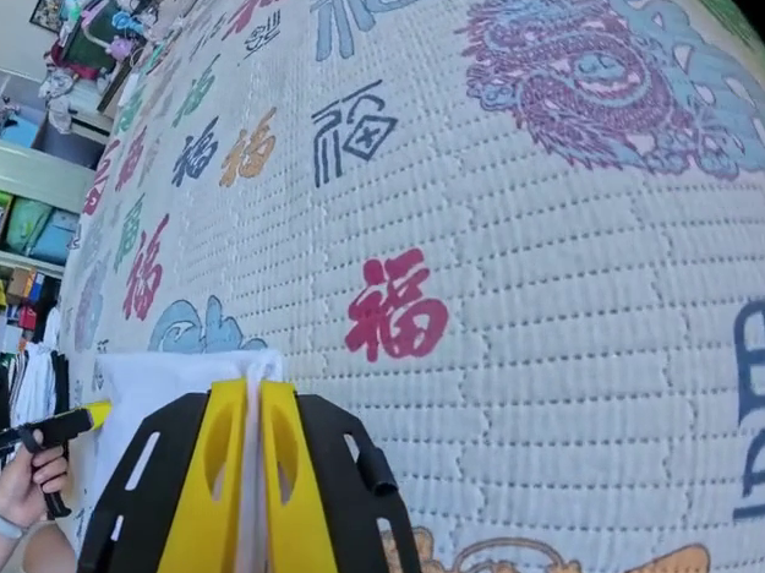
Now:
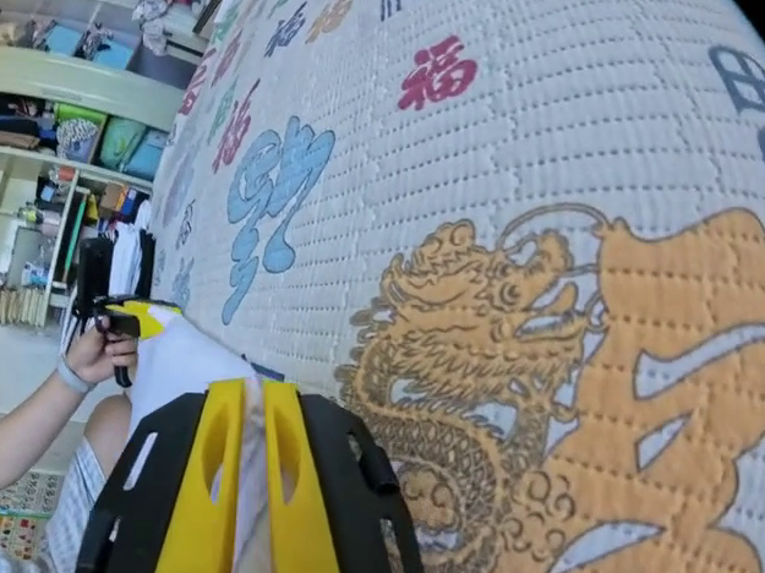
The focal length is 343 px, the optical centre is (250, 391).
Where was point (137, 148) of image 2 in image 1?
[43, 230]
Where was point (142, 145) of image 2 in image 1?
[48, 226]
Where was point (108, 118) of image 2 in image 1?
[13, 199]
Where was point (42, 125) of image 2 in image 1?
out of view
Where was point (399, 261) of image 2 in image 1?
hidden
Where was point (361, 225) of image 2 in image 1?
hidden
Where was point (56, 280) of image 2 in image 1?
out of view
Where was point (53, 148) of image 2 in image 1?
out of view
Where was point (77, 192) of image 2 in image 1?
out of view
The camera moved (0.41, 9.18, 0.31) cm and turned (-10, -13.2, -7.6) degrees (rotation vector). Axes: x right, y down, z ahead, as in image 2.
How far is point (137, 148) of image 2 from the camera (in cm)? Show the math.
Same point in image 1: (43, 230)
Lens distortion: too large to triangulate
Depth ≈ 183.1 cm
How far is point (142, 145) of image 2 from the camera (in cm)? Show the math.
Same point in image 1: (48, 226)
Lens distortion: too large to triangulate
Depth ≈ 183.3 cm
